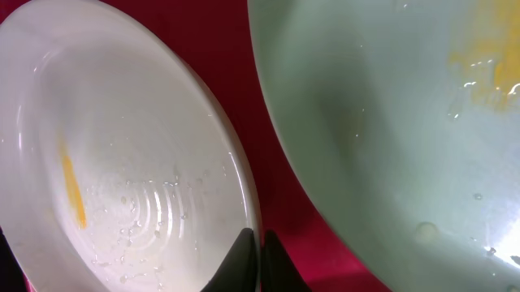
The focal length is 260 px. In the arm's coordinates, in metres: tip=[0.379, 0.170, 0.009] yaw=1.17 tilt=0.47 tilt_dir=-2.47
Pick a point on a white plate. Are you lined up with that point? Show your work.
White plate: at (122, 146)
Going straight down, the gripper lands at: (275, 218)
Error right in the picture ≈ -0.082 m
Error up in the picture ≈ 0.025 m
Picture right, in the arm's axes = (cos(yaw), sin(yaw)) = (cos(1.17), sin(1.17)) = (0.390, 0.921)
Picture up, in the arm's axes = (-sin(yaw), cos(yaw)) = (-0.921, 0.390)
Move = error right * picture right + error up * picture up = -0.082 * (0.390, 0.921) + 0.025 * (-0.921, 0.390) = (-0.055, -0.066) m
Goal = tip + move = (0.379, 0.170) + (-0.055, -0.066) = (0.324, 0.104) m
Distance to move = sqrt((-0.055)^2 + (-0.066)^2) = 0.086 m
Lined up (within 0.02 m)? 0.086 >= 0.02, so no
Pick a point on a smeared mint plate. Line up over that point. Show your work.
Smeared mint plate: at (390, 122)
Going straight down, the gripper lands at: (275, 218)
Error right in the picture ≈ 0.040 m
Error up in the picture ≈ 0.045 m
Picture right, in the arm's axes = (cos(yaw), sin(yaw)) = (cos(1.17), sin(1.17)) = (0.390, 0.921)
Picture up, in the arm's axes = (-sin(yaw), cos(yaw)) = (-0.921, 0.390)
Move = error right * picture right + error up * picture up = 0.040 * (0.390, 0.921) + 0.045 * (-0.921, 0.390) = (-0.026, 0.054) m
Goal = tip + move = (0.379, 0.170) + (-0.026, 0.054) = (0.353, 0.224) m
Distance to move = sqrt((-0.026)^2 + 0.054^2) = 0.060 m
Lined up before the move (within 0.02 m)? 0.060 >= 0.02, so no
